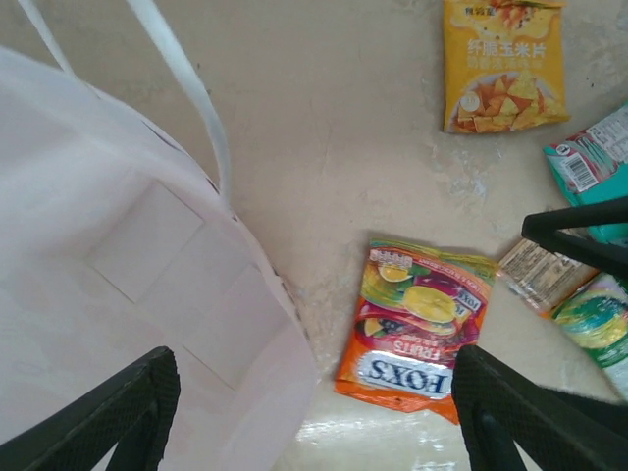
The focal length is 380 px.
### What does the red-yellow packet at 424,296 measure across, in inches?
4.7 in

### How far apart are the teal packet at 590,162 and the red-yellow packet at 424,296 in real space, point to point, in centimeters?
21.2 cm

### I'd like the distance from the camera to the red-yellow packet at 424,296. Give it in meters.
0.367 m

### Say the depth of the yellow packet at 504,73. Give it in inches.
15.7 in

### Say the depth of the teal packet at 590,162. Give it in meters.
0.374 m

